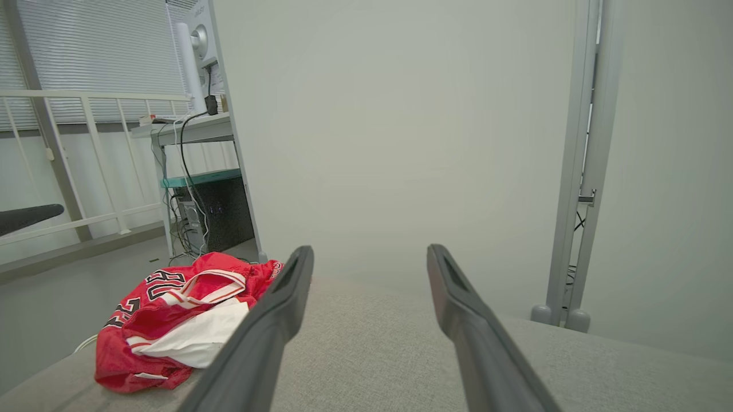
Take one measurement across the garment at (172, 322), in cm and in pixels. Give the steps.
Actual span ≈ 23.4 cm
Edge pixels: (117, 393), (228, 254)
Span in the image = √((228 - 117)² + (393 - 254)²) = 178 px
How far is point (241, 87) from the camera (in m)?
0.90
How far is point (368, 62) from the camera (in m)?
0.66
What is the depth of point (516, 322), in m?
0.38
